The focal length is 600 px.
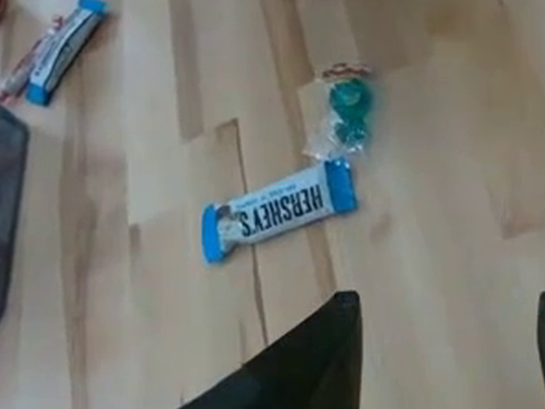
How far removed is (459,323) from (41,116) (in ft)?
1.229

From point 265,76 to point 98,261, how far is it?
159mm

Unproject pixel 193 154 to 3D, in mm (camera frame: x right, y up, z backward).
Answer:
(-48, 32, -399)

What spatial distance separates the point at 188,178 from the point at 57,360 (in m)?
0.134

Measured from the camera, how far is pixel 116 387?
357 mm

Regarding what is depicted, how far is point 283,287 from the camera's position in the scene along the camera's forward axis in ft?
1.060

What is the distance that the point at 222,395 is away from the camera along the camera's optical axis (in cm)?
7.0

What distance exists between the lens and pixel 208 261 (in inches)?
13.86

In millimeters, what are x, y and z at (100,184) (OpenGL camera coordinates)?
(-113, 13, -436)

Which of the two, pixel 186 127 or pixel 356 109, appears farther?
pixel 186 127

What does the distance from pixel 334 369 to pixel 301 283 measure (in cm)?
24.0

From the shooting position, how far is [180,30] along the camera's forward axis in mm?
457

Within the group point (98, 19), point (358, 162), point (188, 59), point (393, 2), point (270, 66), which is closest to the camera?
point (358, 162)

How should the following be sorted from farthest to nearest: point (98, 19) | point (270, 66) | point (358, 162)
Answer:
1. point (98, 19)
2. point (270, 66)
3. point (358, 162)

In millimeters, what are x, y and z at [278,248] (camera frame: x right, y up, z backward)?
(4, -24, -335)

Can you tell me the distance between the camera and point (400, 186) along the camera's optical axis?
30.8 cm

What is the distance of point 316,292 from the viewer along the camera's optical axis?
0.311 m

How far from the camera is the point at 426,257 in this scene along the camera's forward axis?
0.933ft

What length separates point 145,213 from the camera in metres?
0.400

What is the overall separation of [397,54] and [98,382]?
0.257 metres

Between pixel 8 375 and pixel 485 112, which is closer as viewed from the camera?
pixel 485 112

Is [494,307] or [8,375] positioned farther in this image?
[8,375]
